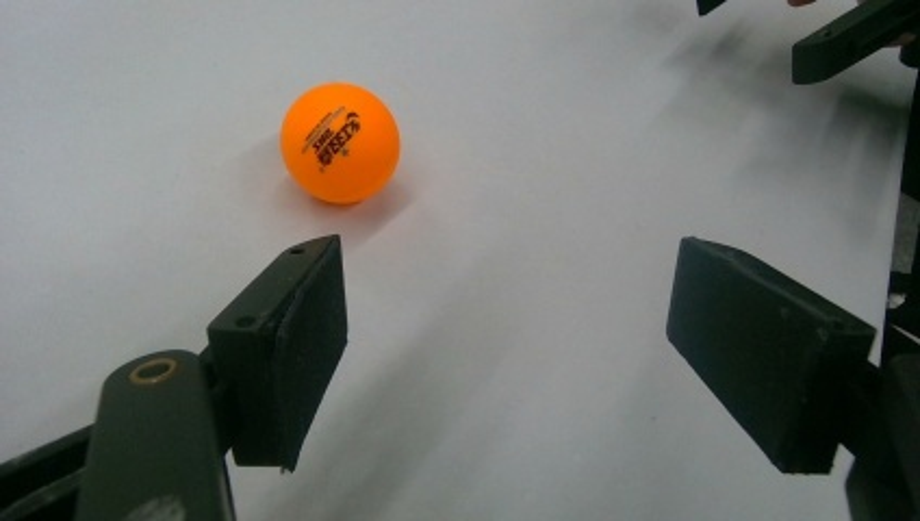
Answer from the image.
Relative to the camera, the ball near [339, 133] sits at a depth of 14 cm.
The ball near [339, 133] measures 4 cm across.
